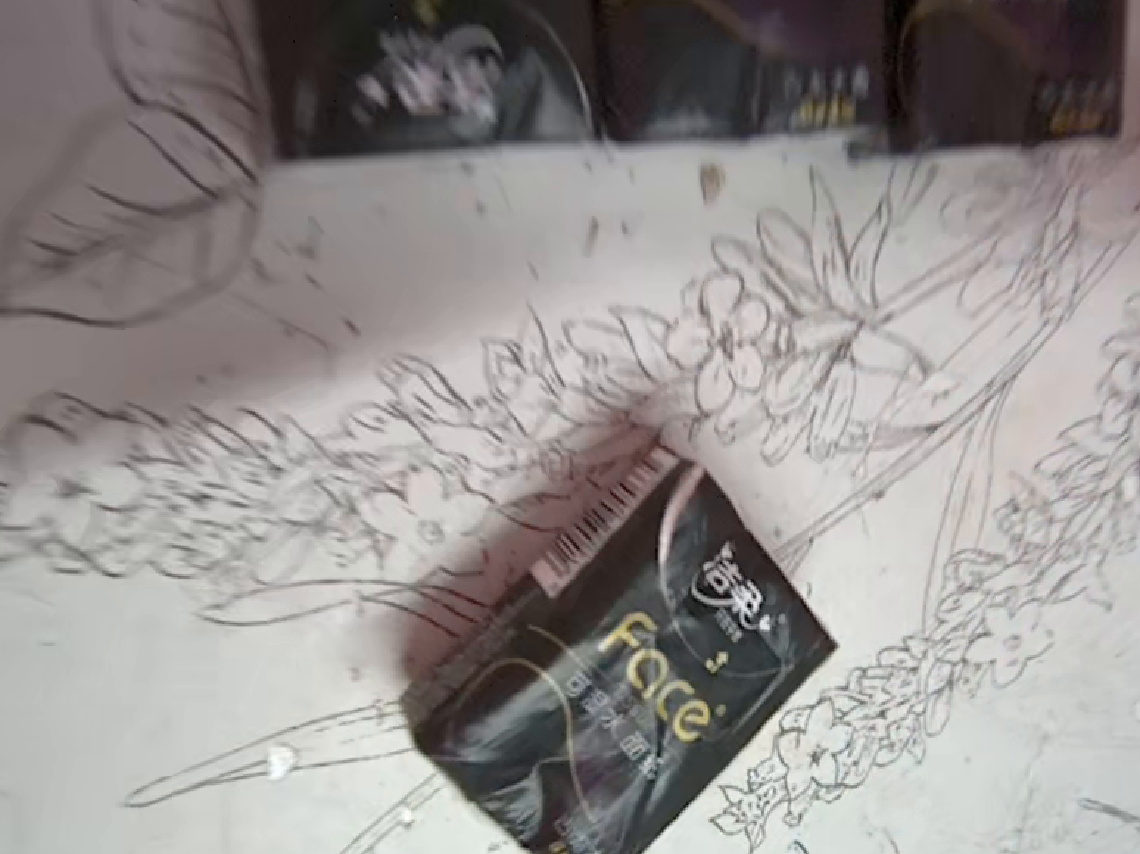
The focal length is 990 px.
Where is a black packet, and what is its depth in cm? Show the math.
Location: (654, 642)
Edge pixels: (486, 811), (754, 540)
Size in the image = √((754 − 486)² + (811 − 540)²) = 381 px
True size ≈ 6.1 cm
Distance = focal length × true size / size in the image = 990 × 6.1 / 381 = 15.9 cm
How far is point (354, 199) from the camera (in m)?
0.155
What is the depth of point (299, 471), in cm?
16.1
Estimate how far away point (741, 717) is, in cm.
17.4
